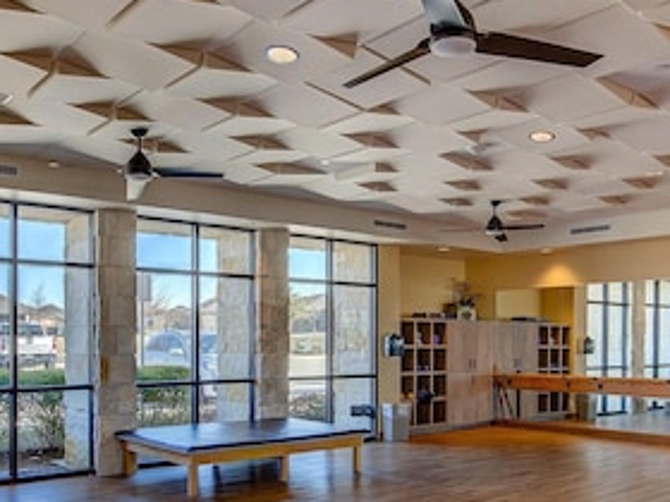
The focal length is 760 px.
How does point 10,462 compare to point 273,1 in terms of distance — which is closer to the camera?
point 273,1

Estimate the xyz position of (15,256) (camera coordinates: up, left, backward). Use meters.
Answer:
(-0.09, 3.53, -8.40)

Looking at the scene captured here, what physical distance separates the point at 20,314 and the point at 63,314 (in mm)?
552

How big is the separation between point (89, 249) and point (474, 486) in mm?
5157

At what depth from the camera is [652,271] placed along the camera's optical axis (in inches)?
459

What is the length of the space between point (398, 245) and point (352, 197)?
8.58 ft

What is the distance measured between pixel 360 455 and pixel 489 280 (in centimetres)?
565

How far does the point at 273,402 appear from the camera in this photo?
33.5ft

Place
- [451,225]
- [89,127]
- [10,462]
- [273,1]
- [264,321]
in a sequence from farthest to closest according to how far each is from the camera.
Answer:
[451,225]
[264,321]
[10,462]
[89,127]
[273,1]

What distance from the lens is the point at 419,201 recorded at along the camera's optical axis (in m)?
10.1

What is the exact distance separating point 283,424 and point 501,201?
408 cm

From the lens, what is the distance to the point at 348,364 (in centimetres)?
1177

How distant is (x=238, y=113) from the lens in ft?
20.7

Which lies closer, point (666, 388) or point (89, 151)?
point (89, 151)

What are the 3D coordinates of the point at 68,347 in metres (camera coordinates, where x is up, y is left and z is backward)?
(-1.16, 3.14, -8.83)

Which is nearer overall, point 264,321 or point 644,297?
point 264,321

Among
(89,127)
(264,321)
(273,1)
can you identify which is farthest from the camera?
(264,321)

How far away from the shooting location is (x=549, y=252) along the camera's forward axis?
13.0 metres

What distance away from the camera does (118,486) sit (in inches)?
309

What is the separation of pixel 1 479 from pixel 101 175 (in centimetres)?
348

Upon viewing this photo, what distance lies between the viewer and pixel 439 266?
1389 cm

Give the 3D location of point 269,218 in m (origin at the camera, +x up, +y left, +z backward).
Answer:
(0.39, 0.86, -10.01)

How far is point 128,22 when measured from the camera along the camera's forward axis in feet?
15.0
